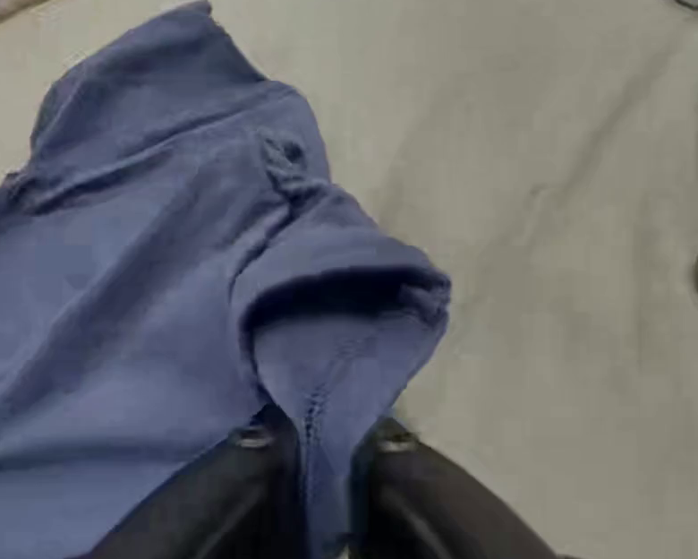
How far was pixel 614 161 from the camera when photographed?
0.229 m

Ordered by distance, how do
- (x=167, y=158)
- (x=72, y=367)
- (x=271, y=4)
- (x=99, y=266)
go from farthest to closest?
(x=271, y=4), (x=167, y=158), (x=99, y=266), (x=72, y=367)

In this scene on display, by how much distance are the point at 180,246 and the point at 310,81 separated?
20.0 cm

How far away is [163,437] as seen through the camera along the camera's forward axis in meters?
0.140

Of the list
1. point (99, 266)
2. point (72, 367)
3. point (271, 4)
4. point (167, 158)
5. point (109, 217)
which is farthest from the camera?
point (271, 4)

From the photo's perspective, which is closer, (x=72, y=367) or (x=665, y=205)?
(x=72, y=367)

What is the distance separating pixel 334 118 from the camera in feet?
0.985

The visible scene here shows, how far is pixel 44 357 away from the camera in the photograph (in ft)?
0.517

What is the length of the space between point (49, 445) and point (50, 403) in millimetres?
18

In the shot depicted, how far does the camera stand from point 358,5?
0.395m

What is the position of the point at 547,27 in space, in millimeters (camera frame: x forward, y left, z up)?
(314, -145, 174)

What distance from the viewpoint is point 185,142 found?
0.282 meters

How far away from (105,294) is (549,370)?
16.4 cm

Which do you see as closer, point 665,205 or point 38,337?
point 38,337

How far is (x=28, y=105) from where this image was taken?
43.5cm

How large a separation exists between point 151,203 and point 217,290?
0.221ft

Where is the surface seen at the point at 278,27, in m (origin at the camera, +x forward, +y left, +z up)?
(0.403, 0.061, 0.219)

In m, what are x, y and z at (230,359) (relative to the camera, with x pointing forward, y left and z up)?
(0.150, 0.035, -0.025)

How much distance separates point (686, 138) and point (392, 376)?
214mm

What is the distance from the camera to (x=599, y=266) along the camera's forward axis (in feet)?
0.658

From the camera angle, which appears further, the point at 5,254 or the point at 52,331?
the point at 5,254

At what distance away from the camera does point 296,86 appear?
13.06 inches
